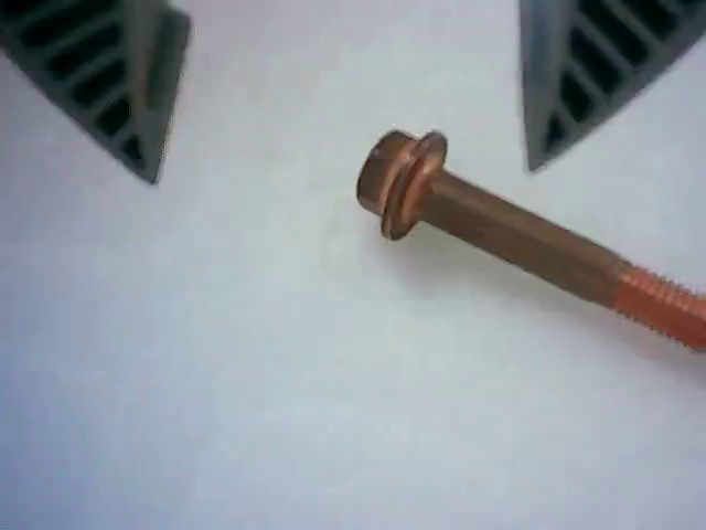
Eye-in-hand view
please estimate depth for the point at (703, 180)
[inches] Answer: 8.2 inches
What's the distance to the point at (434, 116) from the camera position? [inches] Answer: 7.7 inches
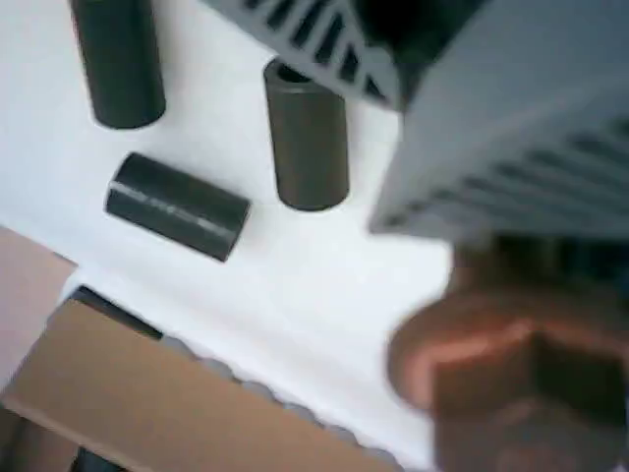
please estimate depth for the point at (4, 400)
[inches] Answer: 6.7 inches
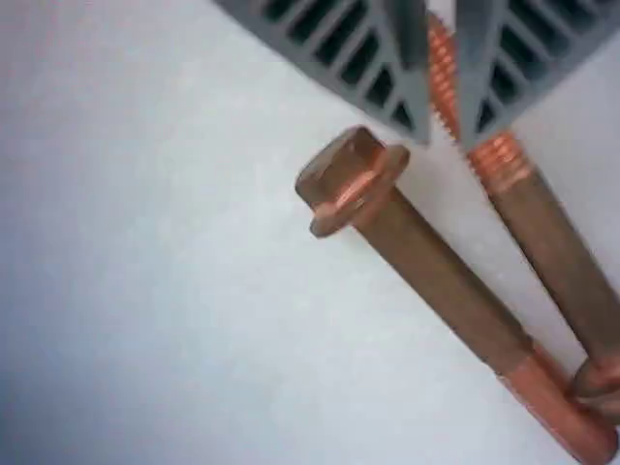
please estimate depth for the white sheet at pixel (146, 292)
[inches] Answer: 6.5 inches
